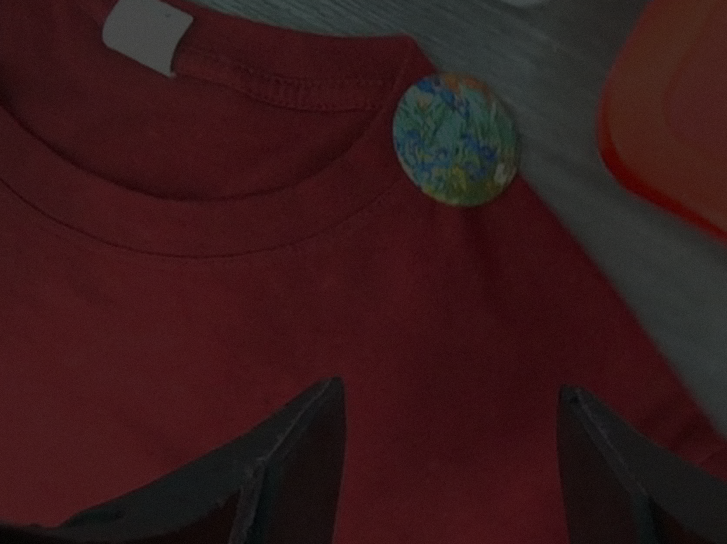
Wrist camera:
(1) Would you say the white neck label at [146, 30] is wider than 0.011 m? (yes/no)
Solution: Yes
